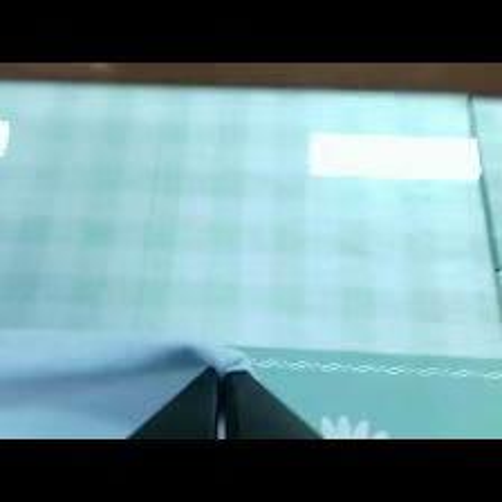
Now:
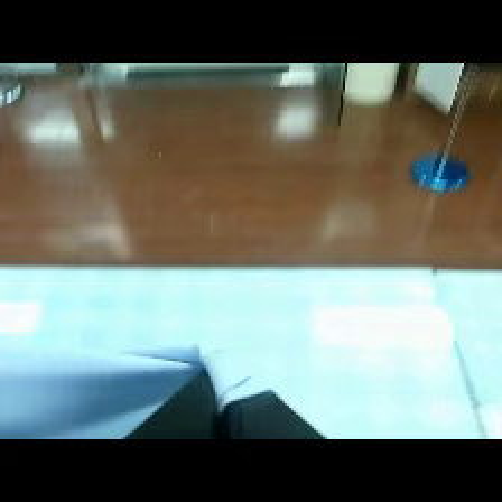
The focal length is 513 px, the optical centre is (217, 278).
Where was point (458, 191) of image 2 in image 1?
out of view
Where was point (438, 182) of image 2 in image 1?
out of view
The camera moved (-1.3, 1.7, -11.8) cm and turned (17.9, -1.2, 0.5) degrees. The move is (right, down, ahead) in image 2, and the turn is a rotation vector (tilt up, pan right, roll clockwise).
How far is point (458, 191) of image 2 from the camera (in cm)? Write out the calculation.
Same point in image 1: out of view, so can't triangulate
Estimated depth: about 80.4 cm
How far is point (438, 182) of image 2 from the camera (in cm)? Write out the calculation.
Same point in image 1: out of view, so can't triangulate
Estimated depth: about 80.9 cm
